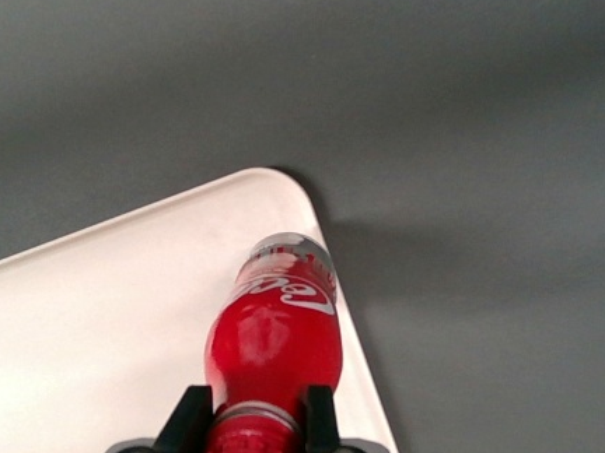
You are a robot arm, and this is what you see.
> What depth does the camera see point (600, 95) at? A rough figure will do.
about 31 cm
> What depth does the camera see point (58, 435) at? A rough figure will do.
about 38 cm
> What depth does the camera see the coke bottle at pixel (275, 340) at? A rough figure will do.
about 17 cm
